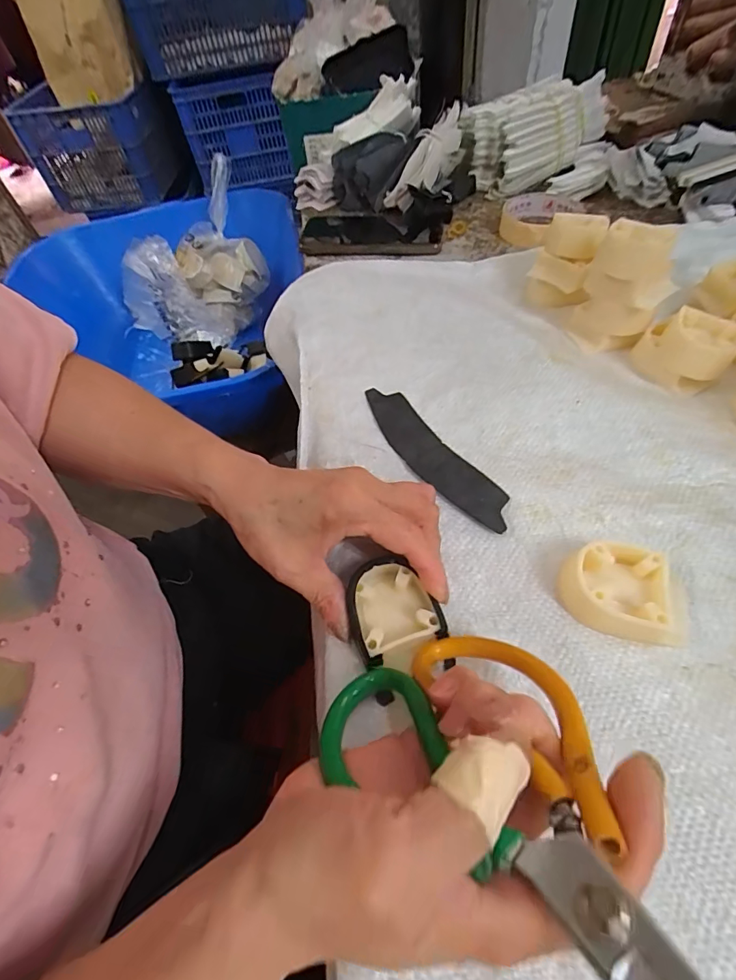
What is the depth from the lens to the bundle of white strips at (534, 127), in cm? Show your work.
Edges: (469, 162), (606, 113)
Real span across the line of sight ~ 19.1 cm
Span in pixels = sqrt((606 - 469)**2 + (162 - 113)**2) = 145 px
Focal length ~ 430 px
Depth = focal length * real span / span in pixels = 430 * 19.1 / 145 = 56.6 cm
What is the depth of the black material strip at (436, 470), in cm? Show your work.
Edges: (365, 393), (506, 527)
Real span across the line of sight ~ 13.9 cm
Span in pixels = sqrt((506 - 365)**2 + (527 - 393)**2) = 195 px
Depth = focal length * real span / span in pixels = 430 * 13.9 / 195 = 30.7 cm
